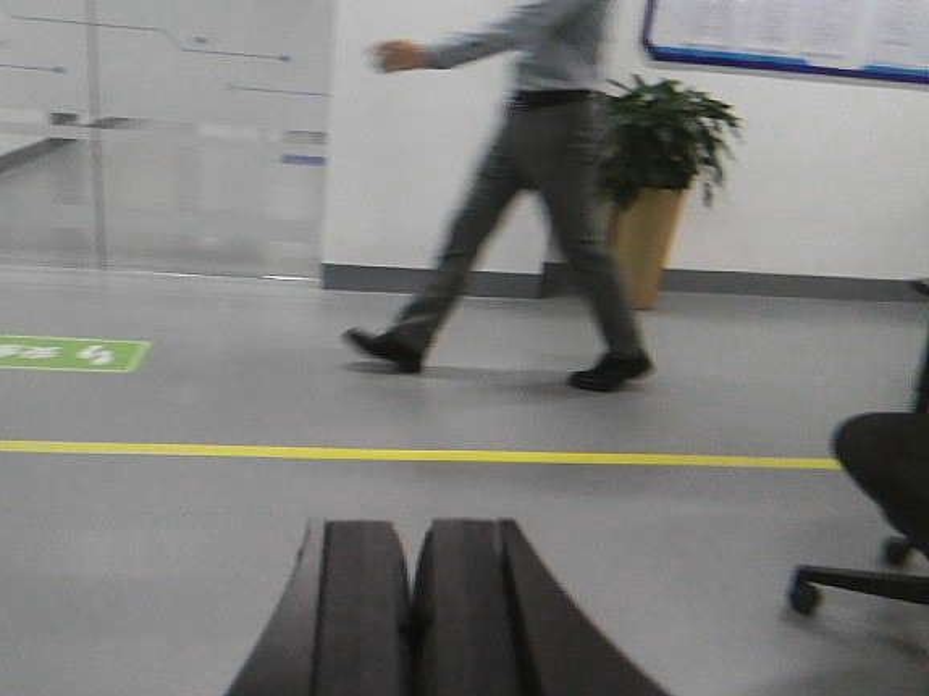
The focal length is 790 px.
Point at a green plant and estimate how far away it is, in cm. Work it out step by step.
Position in the image: (668, 128)
Edges: (667, 187), (677, 81)
Size in pixels = √((677 - 667)² + (187 - 81)²) = 106 px
Real size ≈ 44.8 cm
Depth = focal length × real size / size in pixels = 790 × 44.8 / 106 = 333.9 cm
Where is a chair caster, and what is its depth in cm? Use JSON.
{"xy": [805, 596], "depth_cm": 152.9}
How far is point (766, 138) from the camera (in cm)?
360.3
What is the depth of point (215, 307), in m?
3.023
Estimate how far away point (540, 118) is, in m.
2.007
